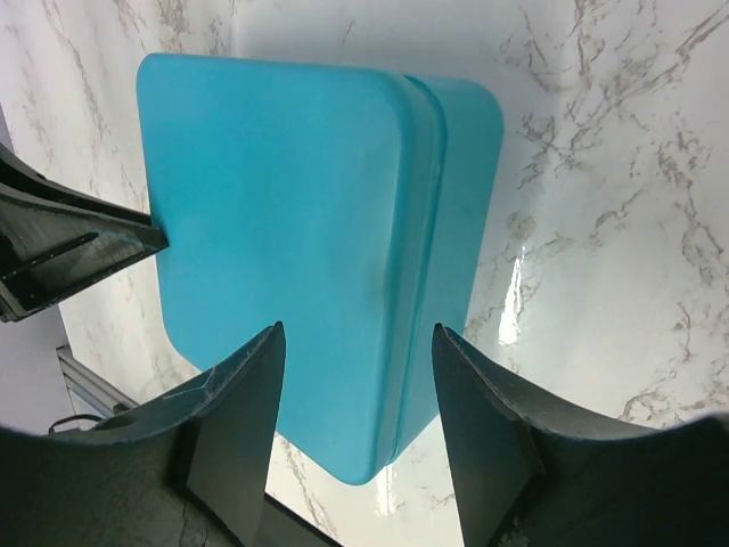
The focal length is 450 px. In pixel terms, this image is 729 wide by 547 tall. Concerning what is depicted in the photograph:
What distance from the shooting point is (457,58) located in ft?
0.635

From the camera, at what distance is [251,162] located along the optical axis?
0.190 meters

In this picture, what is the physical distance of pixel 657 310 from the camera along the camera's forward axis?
6.83 inches

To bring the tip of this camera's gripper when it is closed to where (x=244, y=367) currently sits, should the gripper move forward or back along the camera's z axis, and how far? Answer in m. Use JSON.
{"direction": "back", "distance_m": 0.044}

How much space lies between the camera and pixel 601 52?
6.33 inches

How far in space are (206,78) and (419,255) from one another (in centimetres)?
12.6

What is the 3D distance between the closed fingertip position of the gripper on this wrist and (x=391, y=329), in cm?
2.2

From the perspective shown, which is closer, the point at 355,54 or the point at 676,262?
the point at 676,262

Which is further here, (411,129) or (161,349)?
(161,349)

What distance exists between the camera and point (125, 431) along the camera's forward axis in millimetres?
67

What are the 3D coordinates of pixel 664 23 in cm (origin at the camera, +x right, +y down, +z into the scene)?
(10.2, -8.4, 14.8)

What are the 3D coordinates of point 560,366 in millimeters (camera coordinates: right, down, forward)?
(92, 42, 205)

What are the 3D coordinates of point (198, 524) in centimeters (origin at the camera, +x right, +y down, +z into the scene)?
(-2.7, 4.2, 7.4)

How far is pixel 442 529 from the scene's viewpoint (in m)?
0.284

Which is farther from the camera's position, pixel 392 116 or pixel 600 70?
pixel 600 70

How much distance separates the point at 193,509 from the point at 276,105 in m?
0.146

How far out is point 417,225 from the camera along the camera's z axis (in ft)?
0.511

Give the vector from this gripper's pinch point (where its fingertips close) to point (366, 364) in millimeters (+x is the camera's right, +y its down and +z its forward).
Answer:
(3, 15, 27)

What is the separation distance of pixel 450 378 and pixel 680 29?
0.455ft

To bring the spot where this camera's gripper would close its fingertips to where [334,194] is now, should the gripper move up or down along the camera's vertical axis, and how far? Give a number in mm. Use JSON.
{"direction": "up", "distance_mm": 50}

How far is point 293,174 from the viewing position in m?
0.175

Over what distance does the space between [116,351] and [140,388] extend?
6.0 cm

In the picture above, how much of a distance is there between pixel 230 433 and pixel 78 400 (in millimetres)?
800

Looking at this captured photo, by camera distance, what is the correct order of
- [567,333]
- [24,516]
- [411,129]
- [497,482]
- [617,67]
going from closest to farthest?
[24,516] → [497,482] → [411,129] → [617,67] → [567,333]

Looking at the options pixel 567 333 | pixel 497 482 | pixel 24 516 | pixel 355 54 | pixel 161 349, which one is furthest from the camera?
pixel 161 349

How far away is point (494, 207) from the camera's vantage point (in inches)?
7.98

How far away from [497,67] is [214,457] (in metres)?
0.179
